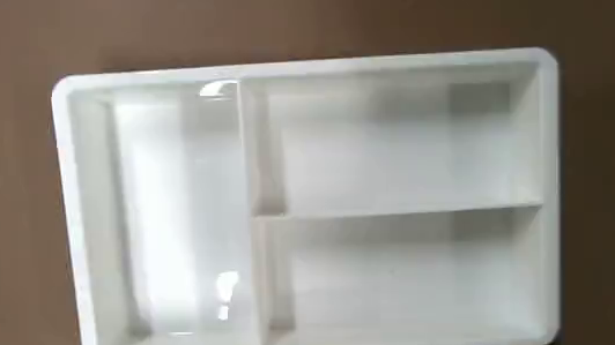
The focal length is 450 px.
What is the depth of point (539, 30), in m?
0.236
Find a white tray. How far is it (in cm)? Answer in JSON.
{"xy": [293, 212], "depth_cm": 24.4}
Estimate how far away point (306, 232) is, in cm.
24.7
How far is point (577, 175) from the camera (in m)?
0.244
